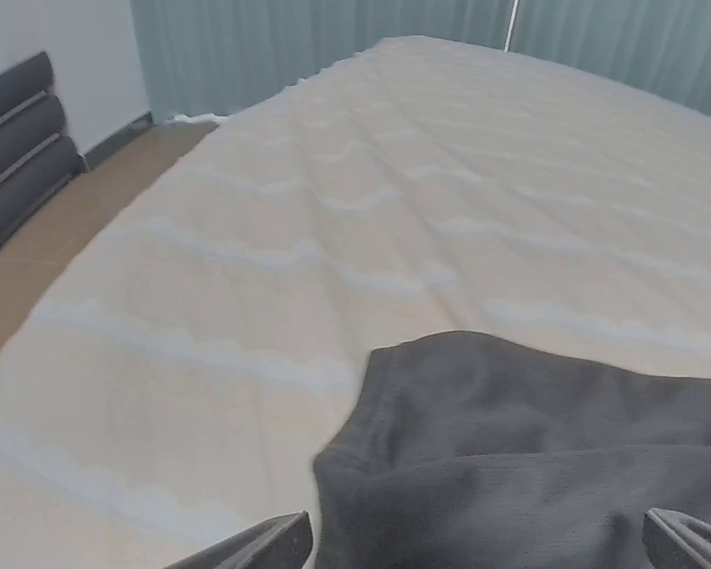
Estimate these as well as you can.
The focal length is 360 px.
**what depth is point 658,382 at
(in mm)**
136 millimeters.

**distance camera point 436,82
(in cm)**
56.3 centimeters.

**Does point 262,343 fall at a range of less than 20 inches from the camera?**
Yes.

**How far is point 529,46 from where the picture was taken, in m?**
1.149 meters.

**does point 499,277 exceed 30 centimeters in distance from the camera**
No.

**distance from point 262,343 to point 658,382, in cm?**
20.7 centimeters.

